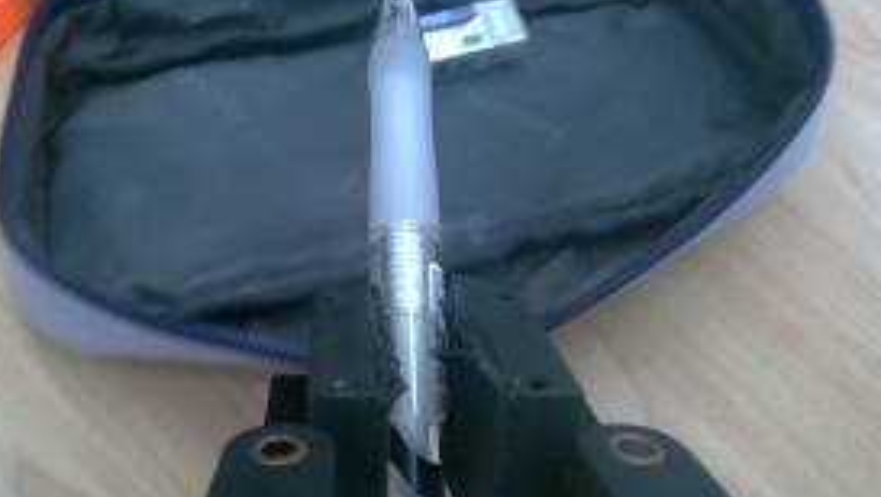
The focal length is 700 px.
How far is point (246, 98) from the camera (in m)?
0.211
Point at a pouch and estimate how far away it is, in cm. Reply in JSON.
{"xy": [188, 137], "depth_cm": 20.3}
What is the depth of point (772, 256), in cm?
19.5
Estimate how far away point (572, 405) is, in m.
0.074
